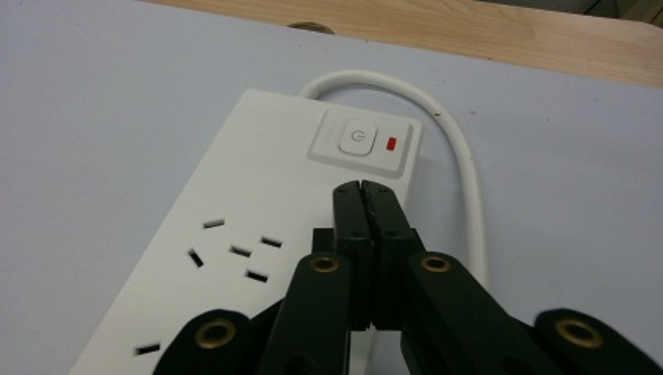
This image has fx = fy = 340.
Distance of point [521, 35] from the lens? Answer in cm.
24.6 centimetres
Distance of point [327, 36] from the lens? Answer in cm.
22.1 centimetres
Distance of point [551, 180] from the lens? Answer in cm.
15.6 centimetres
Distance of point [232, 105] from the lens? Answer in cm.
19.2 centimetres
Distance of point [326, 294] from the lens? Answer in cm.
6.2 centimetres
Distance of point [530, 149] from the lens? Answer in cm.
16.6 centimetres
